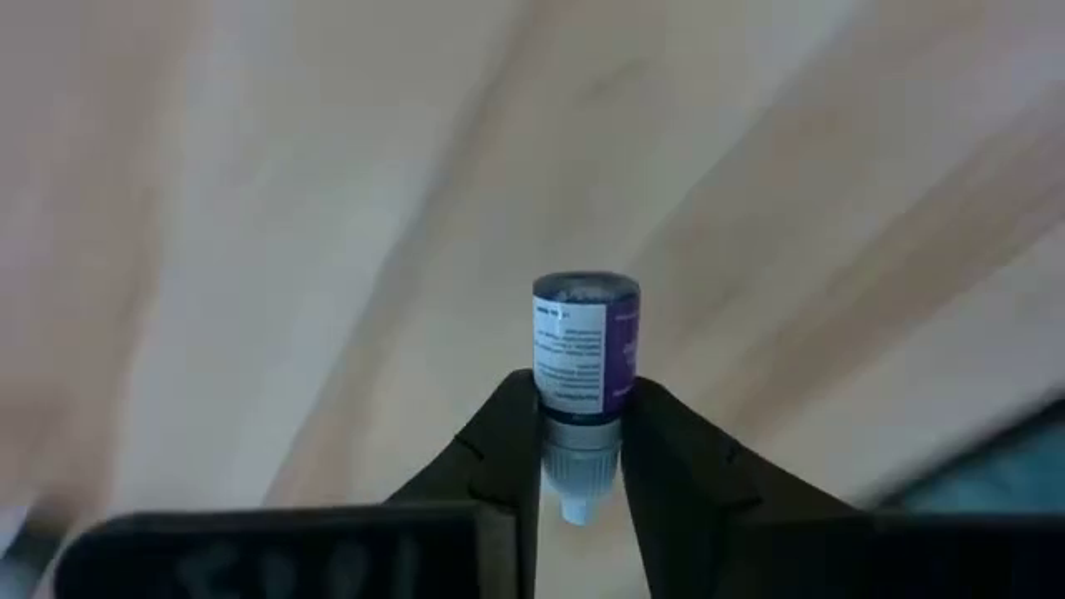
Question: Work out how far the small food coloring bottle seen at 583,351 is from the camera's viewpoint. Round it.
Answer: Approx. 9 centimeters.

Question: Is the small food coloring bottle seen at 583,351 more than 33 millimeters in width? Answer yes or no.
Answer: No.

